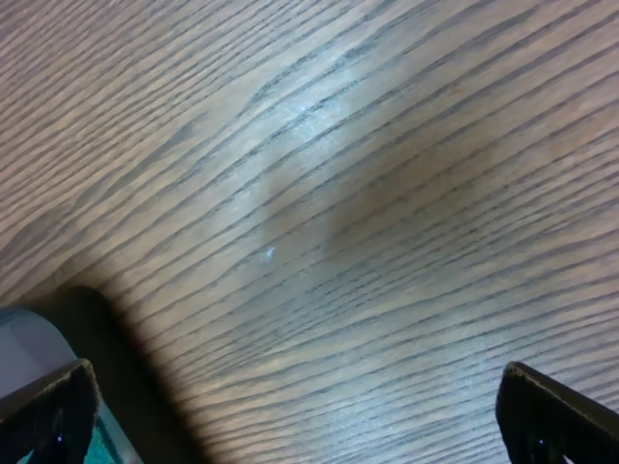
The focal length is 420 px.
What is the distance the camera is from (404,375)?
0.211 m

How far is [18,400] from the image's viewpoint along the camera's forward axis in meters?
0.071

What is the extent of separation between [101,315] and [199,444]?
0.310ft

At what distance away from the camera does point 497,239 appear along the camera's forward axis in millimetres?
188

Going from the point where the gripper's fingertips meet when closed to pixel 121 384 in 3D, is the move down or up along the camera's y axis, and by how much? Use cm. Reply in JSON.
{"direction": "down", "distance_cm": 4.1}

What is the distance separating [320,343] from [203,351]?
0.063m

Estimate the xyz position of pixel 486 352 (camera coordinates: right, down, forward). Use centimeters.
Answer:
(8.5, 5.8, 20.3)

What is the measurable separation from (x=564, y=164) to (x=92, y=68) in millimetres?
212

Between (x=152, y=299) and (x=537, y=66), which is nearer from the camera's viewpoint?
(x=537, y=66)

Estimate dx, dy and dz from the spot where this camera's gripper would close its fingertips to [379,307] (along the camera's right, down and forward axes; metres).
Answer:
(0.037, 0.002, 0.108)

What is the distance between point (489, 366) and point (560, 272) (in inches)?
2.18

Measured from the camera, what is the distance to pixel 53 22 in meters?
0.185

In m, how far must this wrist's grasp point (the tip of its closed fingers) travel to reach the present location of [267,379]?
0.135

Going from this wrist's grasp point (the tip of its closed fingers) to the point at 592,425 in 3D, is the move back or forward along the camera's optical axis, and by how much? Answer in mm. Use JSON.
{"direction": "back", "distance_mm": 27}

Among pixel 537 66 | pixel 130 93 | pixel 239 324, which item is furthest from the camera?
pixel 239 324

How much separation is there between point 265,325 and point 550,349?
0.136 meters

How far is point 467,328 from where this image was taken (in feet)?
0.658

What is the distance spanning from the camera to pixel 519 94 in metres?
0.172

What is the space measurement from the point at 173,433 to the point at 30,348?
9.6 cm

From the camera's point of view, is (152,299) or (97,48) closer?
(97,48)

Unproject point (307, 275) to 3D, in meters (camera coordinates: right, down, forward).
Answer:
(-0.001, 0.021, 0.203)

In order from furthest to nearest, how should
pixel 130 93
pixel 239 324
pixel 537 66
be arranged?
1. pixel 239 324
2. pixel 130 93
3. pixel 537 66

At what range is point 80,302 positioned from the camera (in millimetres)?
202

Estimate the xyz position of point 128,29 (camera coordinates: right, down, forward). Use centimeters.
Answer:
(-8.1, -9.1, 18.2)

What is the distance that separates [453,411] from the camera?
213 mm

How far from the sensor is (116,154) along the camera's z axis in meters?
0.198

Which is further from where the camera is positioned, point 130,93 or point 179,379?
point 179,379
